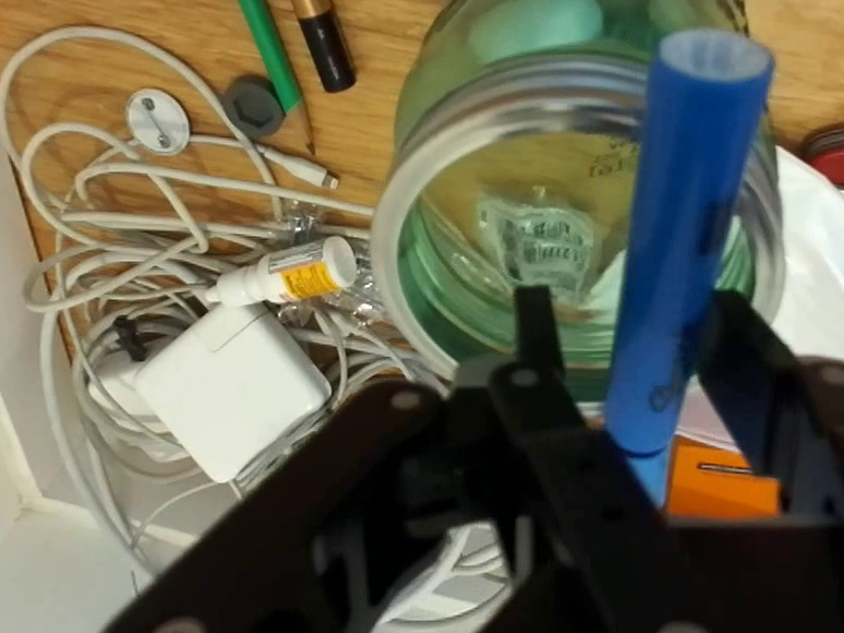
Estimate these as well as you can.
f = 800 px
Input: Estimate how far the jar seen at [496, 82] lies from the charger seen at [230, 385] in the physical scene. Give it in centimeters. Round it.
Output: 29 cm
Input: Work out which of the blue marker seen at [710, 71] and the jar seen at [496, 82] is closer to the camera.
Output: the blue marker
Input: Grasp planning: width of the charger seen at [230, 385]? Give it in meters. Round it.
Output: 0.08 m
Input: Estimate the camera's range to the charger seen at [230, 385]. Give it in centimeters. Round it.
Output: 40 cm
